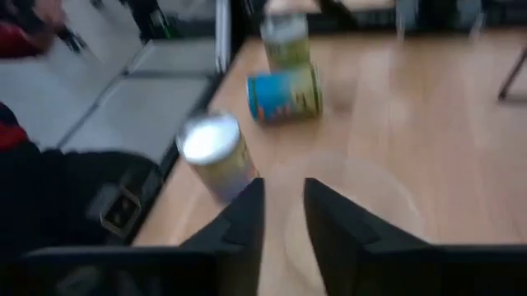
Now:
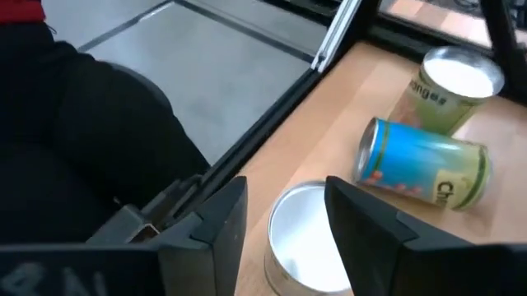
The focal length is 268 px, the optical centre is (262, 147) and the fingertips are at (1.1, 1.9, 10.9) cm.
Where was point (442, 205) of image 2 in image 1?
[309, 111]
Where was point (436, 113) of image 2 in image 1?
[283, 58]
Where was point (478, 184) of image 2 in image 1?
[315, 86]
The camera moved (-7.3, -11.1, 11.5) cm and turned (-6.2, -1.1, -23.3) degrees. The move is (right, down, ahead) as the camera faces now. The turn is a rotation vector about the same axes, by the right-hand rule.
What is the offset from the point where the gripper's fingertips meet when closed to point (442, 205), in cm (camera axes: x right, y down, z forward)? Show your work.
Same point in image 1: (309, 111)
Lens distortion: small
Without the rotation = (309, 111) rotated by (6.2, 1.1, 23.3) degrees = (332, 105)
Parallax in x = 332 - 442 = -110 px
Pixels from centre = 332 - 262 = 70 px
Depth = (focal length * move right - pixels from centre * move ahead) / parallax = (268 * (-7.3) - 70 * 11.5) / (-110) = (-1956.4 - 805) / (-110) = -2761.4 / (-110) = 25.1 cm
Right of the camera ≈ 17.2 cm
Down from the camera ≈ 5.6 cm
Offset = (right, down, depth) - fingertips = (17.2, 5.6, 25.1) - (1.1, 1.9, 10.9) = (16.1, 3.7, 14.2) cm
Would the fingertips close on that exact spot? no
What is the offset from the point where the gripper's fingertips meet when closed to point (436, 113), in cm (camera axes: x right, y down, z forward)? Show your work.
Same point in image 1: (283, 58)
Lens distortion: small
Without the rotation = (283, 58) rotated by (6.2, 1.1, 23.3) degrees = (330, 43)
Parallax in x = 330 - 436 = -106 px
Pixels from centre = 330 - 262 = 68 px
Depth = (focal length * move right - pixels from centre * move ahead) / parallax = (268 * (-7.3) - 68 * 11.5) / (-106) = (-1956.4 - 782) / (-106) = -2738.4 / (-106) = 25.8 cm
Right of the camera ≈ 17.0 cm
Down from the camera ≈ -3.3 cm
Offset = (right, down, depth) - fingertips = (17.0, -3.3, 25.8) - (1.1, 1.9, 10.9) = (15.9, -5.2, 14.9) cm
Would the fingertips close on that exact spot? no
